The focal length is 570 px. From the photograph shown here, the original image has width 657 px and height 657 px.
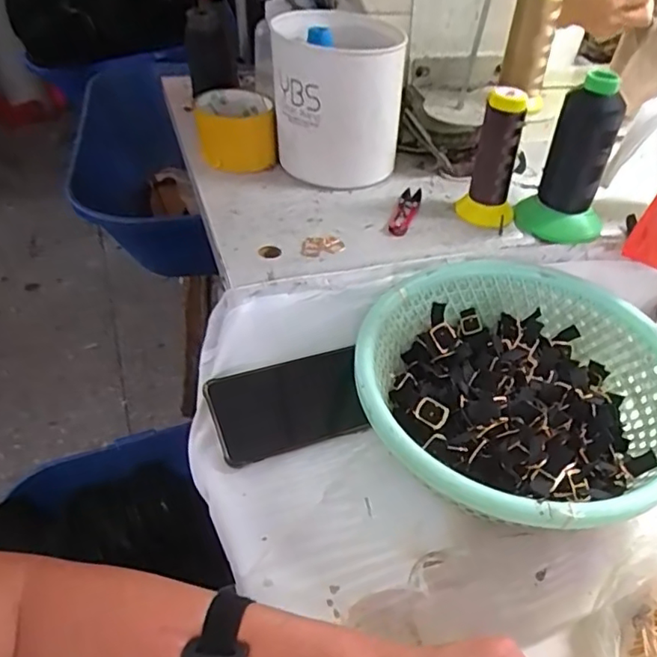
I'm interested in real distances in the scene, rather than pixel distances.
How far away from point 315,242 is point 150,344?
1340 mm

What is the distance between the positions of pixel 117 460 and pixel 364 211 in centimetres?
85.9

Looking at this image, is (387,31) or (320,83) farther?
(387,31)

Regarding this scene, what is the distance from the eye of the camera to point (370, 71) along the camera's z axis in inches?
22.58

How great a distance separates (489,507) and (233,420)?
23.0cm

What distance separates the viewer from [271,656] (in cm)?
30.0

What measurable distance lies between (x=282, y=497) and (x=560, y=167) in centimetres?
40.2

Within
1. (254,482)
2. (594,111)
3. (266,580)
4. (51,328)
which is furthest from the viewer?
(51,328)

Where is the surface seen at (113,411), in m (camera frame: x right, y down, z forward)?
(-0.596, 0.254, 1.676)

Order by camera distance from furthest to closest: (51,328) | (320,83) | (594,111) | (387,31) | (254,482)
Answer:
(51,328) > (387,31) > (320,83) > (594,111) > (254,482)

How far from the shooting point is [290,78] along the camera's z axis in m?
0.597

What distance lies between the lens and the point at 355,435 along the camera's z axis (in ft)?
1.608

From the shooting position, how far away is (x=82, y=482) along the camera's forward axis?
119.8 cm

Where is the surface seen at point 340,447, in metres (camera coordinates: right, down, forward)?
(0.013, 0.106, 0.480)

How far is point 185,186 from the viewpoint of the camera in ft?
4.186

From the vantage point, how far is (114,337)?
1833mm

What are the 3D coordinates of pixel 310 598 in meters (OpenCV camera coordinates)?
(-0.012, 0.193, 0.378)

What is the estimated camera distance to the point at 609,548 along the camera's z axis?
0.394m

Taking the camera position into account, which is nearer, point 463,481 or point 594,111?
point 463,481

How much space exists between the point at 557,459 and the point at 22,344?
181.7 centimetres

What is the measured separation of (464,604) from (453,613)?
10mm

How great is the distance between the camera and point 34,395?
171.0 centimetres

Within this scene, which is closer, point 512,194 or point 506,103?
point 506,103
